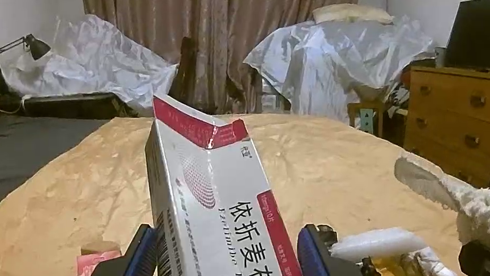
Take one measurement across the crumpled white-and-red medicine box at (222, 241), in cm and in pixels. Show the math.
Real size ~ 5.0 cm
Edges: (157, 258), (284, 225)
Size in pixels = sqrt((284 - 157)**2 + (258 - 225)**2) = 131 px
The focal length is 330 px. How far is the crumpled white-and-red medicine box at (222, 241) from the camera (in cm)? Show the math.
Distance = focal length * real size / size in pixels = 330 * 5.0 / 131 = 12.6 cm
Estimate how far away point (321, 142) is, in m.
1.074
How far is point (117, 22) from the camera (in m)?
2.563
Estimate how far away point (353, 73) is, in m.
2.037
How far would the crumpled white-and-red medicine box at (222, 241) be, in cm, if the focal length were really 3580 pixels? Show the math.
Distance = focal length * real size / size in pixels = 3580 * 5.0 / 131 = 136.6 cm
